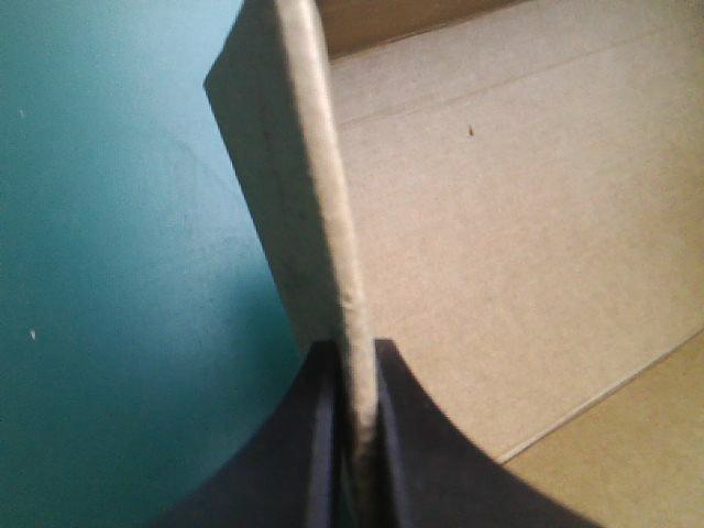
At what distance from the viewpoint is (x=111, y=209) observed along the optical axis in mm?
349

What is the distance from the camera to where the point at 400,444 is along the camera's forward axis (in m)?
0.076

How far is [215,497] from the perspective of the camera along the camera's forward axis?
64mm

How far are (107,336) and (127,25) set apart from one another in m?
0.217

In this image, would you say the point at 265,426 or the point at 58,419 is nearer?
the point at 265,426

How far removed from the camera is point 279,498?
2.51 inches

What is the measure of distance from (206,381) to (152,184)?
0.133 meters

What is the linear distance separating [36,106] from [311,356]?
334 millimetres

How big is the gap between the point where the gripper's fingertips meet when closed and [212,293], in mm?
248

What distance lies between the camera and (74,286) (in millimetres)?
333

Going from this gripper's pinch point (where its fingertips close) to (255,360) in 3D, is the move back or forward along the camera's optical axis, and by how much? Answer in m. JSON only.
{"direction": "forward", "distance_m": 0.227}

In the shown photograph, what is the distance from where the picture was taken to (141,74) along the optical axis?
380 mm

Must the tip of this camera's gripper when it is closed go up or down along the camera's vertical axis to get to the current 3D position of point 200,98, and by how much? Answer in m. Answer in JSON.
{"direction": "up", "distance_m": 0.130}

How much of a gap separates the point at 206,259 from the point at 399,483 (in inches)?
12.06

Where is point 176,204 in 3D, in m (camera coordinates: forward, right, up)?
(0.361, -0.113, 0.022)

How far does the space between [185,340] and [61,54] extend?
211 millimetres

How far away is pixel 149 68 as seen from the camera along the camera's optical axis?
0.382 metres

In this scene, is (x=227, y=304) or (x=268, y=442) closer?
(x=268, y=442)

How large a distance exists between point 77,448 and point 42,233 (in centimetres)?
12.9

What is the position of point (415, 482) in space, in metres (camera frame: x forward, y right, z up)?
(0.067, 0.008, -0.030)

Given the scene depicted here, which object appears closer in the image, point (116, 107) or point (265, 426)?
point (265, 426)

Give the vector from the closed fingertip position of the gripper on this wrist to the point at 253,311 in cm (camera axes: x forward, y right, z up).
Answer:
(23.4, -6.3, -1.7)

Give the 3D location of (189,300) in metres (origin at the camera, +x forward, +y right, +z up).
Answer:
(0.347, -0.100, -0.041)

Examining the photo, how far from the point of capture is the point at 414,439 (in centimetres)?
7.8

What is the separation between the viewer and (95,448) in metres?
0.316
